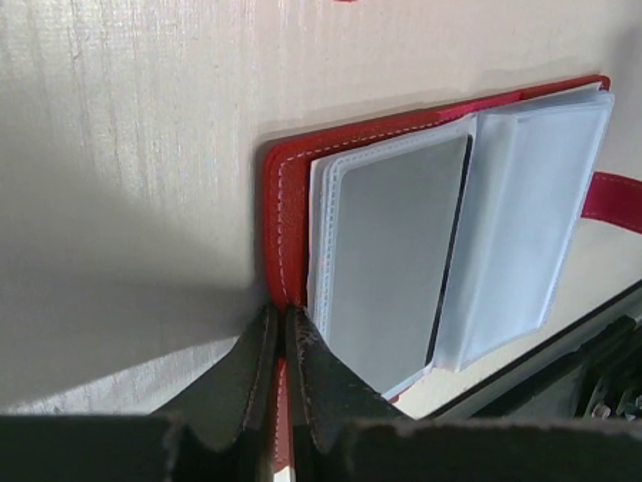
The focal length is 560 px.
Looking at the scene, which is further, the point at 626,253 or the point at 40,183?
the point at 626,253

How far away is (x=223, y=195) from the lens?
0.12 metres

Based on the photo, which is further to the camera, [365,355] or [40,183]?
[365,355]

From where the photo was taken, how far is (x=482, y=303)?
0.642 feet

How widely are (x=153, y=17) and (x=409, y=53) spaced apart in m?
0.06

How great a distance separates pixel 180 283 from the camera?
122 mm

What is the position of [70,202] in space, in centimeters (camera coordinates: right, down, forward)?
(-4.5, -0.7, 9.9)

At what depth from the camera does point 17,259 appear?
97 mm

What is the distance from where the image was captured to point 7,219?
0.305 ft

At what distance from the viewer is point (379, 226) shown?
14.7cm

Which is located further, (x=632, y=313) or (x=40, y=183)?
(x=632, y=313)

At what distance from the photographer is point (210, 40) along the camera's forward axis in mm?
103

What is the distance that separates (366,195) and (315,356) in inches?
1.92

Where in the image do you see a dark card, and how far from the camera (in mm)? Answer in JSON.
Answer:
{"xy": [386, 259], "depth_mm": 156}

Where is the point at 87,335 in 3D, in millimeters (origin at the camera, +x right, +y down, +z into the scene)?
(-48, 19, 113)

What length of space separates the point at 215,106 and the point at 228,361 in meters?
0.05

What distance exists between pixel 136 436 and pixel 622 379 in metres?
0.41

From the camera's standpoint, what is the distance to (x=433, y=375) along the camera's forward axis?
0.724ft
